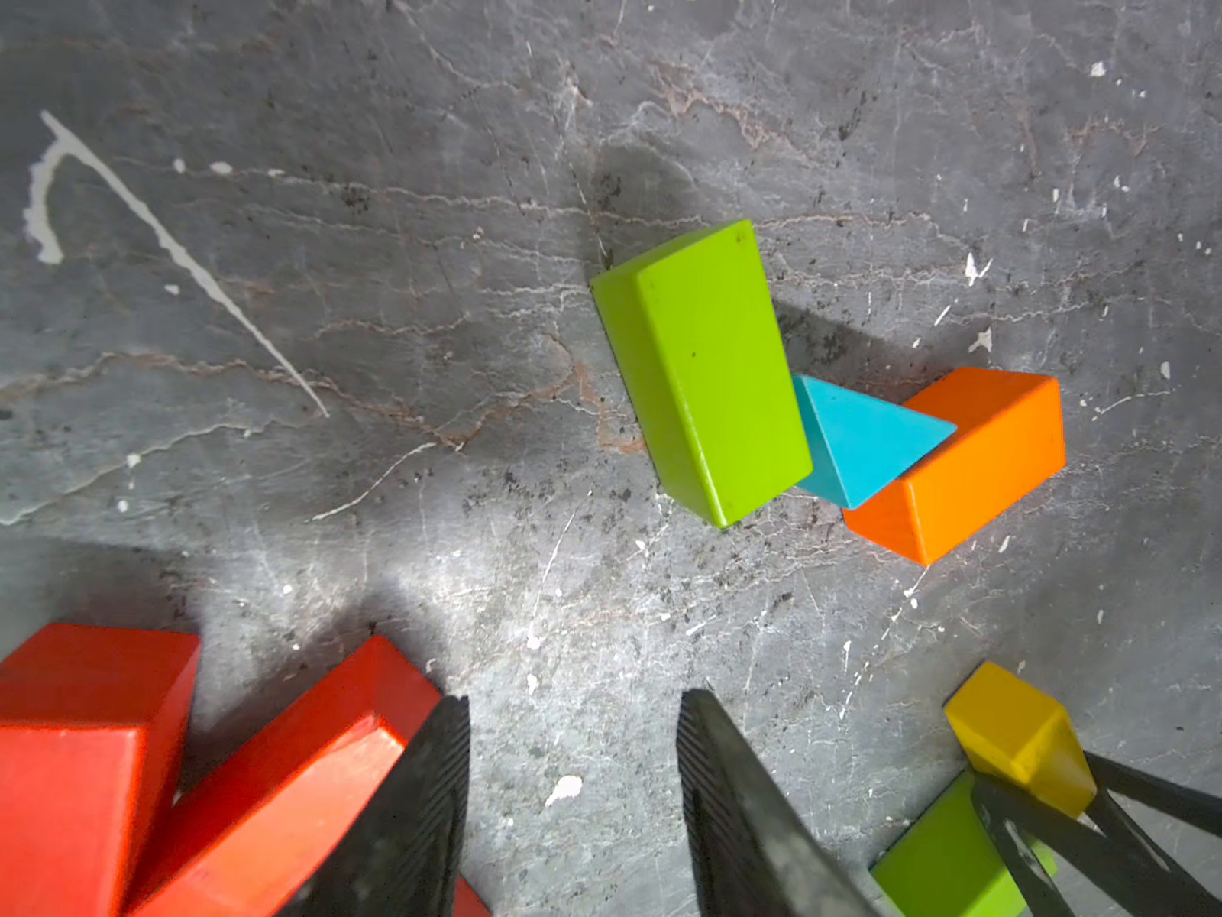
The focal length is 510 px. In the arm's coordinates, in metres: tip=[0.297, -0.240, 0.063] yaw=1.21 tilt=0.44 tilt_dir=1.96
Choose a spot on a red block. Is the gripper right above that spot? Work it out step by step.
Red block: pixel (247, 835)
Going straight down, the gripper lands at: (515, 604)
Offset right in the picture: about -0.062 m
Offset up in the picture: about -0.026 m
Picture right, in the arm's axes = (cos(yaw), sin(yaw)) = (cos(1.21), sin(1.21)) = (0.353, 0.936)
Picture up, in the arm's axes = (-sin(yaw), cos(yaw)) = (-0.936, 0.353)
Move = offset right * picture right + offset up * picture up = -0.062 * (0.353, 0.936) + (-0.026) * (-0.936, 0.353) = (0.002, -0.067) m
New position = tip + move = (0.297, -0.240) + (0.002, -0.067) = (0.299, -0.307) m
Distance to move = sqrt(0.002^2 + (-0.067)^2) = 0.067 m
Lined up (within 0.02 m)? 0.067 >= 0.02, so no
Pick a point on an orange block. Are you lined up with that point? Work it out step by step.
Orange block: pixel (996, 460)
Going straight down, the gripper lands at: (515, 604)
Offset right in the picture: about 0.134 m
Offset up in the picture: about 0.035 m
Picture right, in the arm's axes = (cos(yaw), sin(yaw)) = (cos(1.21), sin(1.21)) = (0.353, 0.936)
Picture up, in the arm's axes = (-sin(yaw), cos(yaw)) = (-0.936, 0.353)
Move = offset right * picture right + offset up * picture up = 0.134 * (0.353, 0.936) + 0.035 * (-0.936, 0.353) = (0.015, 0.138) m
New position = tip + move = (0.297, -0.240) + (0.015, 0.138) = (0.312, -0.102) m
Distance to move = sqrt(0.015^2 + 0.138^2) = 0.139 m
Lined up (within 0.02 m)? 0.139 >= 0.02, so no
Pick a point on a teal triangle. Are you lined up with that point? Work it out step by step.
Teal triangle: pixel (868, 437)
Going straight down, the gripper lands at: (515, 604)
Offset right in the picture: about 0.086 m
Offset up in the picture: about 0.044 m
Picture right, in the arm's axes = (cos(yaw), sin(yaw)) = (cos(1.21), sin(1.21)) = (0.353, 0.936)
Picture up, in the arm's axes = (-sin(yaw), cos(yaw)) = (-0.936, 0.353)
Move = offset right * picture right + offset up * picture up = 0.086 * (0.353, 0.936) + 0.044 * (-0.936, 0.353) = (-0.011, 0.096) m
New position = tip + move = (0.297, -0.240) + (-0.011, 0.096) = (0.286, -0.144) m
Distance to move = sqrt((-0.011)^2 + 0.096^2) = 0.097 m
Lined up (within 0.02 m)? 0.097 >= 0.02, so no
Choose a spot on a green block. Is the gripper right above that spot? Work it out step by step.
Green block: pixel (685, 307)
Going straight down, the gripper lands at: (515, 604)
Offset right in the picture: about 0.030 m
Offset up in the picture: about 0.073 m
Picture right, in the arm's axes = (cos(yaw), sin(yaw)) = (cos(1.21), sin(1.21)) = (0.353, 0.936)
Picture up, in the arm's axes = (-sin(yaw), cos(yaw)) = (-0.936, 0.353)
Move = offset right * picture right + offset up * picture up = 0.030 * (0.353, 0.936) + 0.073 * (-0.936, 0.353) = (-0.058, 0.054) m
New position = tip + move = (0.297, -0.240) + (-0.058, 0.054) = (0.239, -0.186) m
Distance to move = sqrt((-0.058)^2 + 0.054^2) = 0.079 m
Lined up (within 0.02 m)? 0.079 >= 0.02, so no
